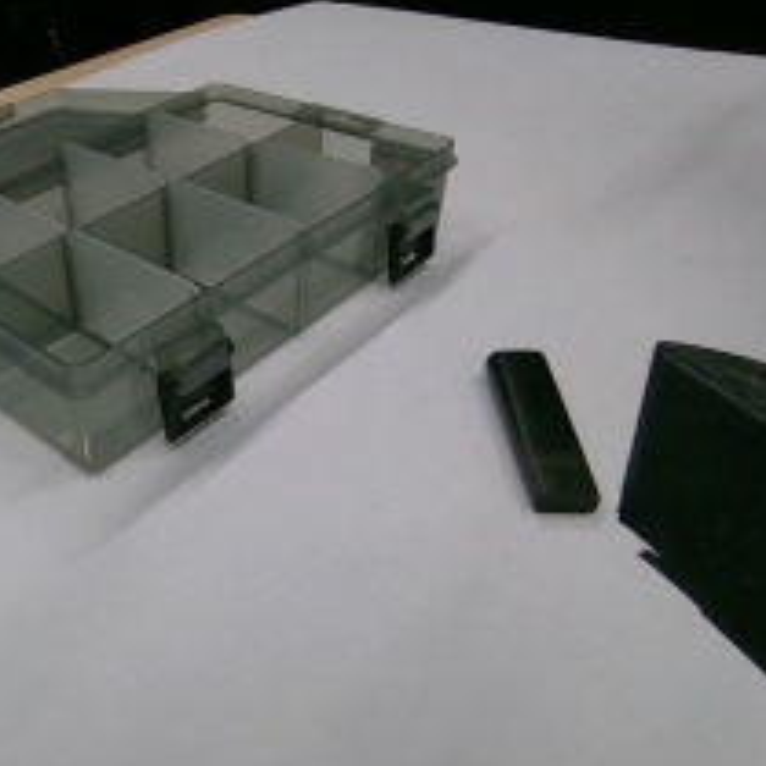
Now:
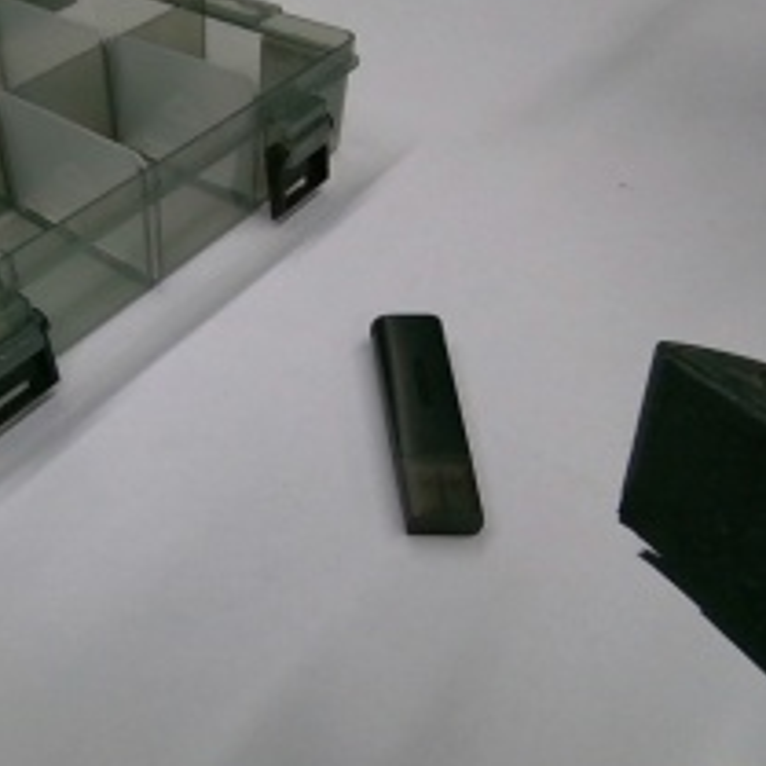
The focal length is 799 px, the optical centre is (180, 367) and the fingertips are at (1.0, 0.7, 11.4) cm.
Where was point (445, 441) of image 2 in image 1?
[561, 440]
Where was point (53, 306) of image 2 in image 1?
[234, 335]
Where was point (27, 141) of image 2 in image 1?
[193, 217]
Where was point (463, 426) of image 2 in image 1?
[574, 431]
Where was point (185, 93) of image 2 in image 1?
[315, 185]
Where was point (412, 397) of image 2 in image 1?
[528, 408]
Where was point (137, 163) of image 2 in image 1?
[296, 229]
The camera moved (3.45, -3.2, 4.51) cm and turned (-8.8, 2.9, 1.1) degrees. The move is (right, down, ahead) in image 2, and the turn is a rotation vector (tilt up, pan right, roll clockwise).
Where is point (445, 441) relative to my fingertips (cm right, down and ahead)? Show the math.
Match in image 1: (561, 440)
Lens distortion: small
With the camera's turn undone = (561, 440) rotated by (8.8, -2.9, -1.1) degrees = (512, 310)
Disparity in y = 310 − 441 = -131 px
Pixels from centre = 310 − 367 = -57 px
Depth = (focal length × move down − pixels from centre × move ahead) / disparity = (799 × (-3.2) − (-57) × 4.51) / (-131) = (-2556.8 − (-257.07)) / (-131) = -2299.73 / (-131) = 17.6 cm
Right of the camera = (x − centre x) × depth / focal length = (445 − 180) × 17.6 / 799 = 5.8 cm
Down from the camera = (y − centre y) × depth / focal length = (441 − 367) × 17.6 / 799 = 1.6 cm
From the fingertips = (right, down, depth) − fingertips = (5.8, 1.6, 17.6) − (1.0, 0.7, 11.4) = (4.8, 0.9, 6.2) cm
Would closing now pinch that exact spot? no
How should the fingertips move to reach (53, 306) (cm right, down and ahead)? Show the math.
Match in image 1: (234, 335)
Lens distortion: small
With the camera's turn undone = (234, 335) rotated by (8.8, -2.9, -1.1) degrees = (192, 210)
Disparity in x = 192 − 53 = 139 px
Pixels from centre = 192 − 180 = 12 px
Depth = (focal length × move right − pixels from centre × move ahead) / disparity = (799 × 3.45 − 12 × 4.51) / 139 = (2756.55 − 54.12) / 139 = 2702.43 / 139 = 19.4 cm
Right of the camera = (x − centre x) × depth / focal length = (53 − 180) × 19.4 / 799 = -3.1 cm
Down from the camera = (y − centre y) × depth / focal length = (306 − 367) × 19.4 / 799 = -1.5 cm
From the fingertips = (right, down, depth) − fingertips = (-3.1, -1.5, 19.4) − (1.0, 0.7, 11.4) = (-4.1, -2.2, 8.0) cm
Would closing now pinch that exact spot? no
